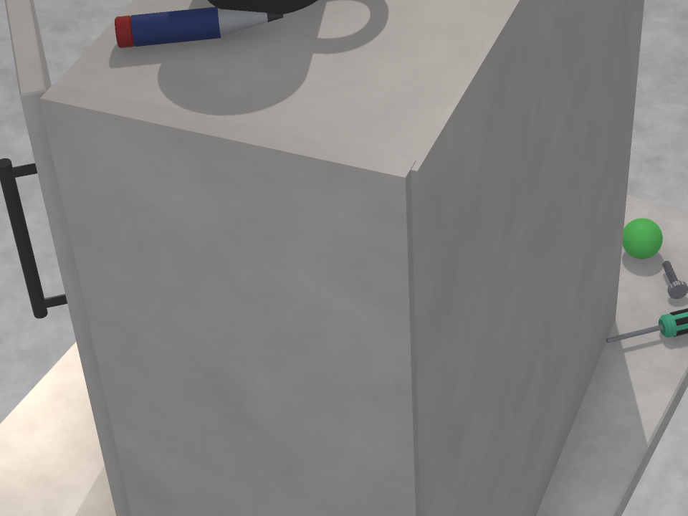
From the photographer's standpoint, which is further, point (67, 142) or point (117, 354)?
point (117, 354)

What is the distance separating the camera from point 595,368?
4.626 feet

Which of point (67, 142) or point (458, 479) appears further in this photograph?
point (458, 479)

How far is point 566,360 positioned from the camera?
1260mm

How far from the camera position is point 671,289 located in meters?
1.466

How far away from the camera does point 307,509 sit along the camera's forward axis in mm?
958

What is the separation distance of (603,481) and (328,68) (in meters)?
0.612

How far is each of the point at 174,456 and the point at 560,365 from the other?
0.386 m

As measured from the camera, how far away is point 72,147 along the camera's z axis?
830mm

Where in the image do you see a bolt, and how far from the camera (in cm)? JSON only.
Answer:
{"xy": [675, 285], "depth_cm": 146.4}

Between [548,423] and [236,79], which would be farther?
[548,423]

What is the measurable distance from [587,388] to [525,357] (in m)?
0.308

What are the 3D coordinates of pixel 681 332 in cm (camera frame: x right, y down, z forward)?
(31.0, 6.8, 142.6)

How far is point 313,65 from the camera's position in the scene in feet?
2.712

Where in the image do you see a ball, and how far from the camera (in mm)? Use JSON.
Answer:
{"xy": [642, 238], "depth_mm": 1493}

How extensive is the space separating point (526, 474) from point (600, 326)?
0.227 meters

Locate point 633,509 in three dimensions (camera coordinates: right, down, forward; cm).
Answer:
(43.8, 38.1, 234.6)

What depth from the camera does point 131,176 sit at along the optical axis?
827mm

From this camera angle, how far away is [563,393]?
4.207ft
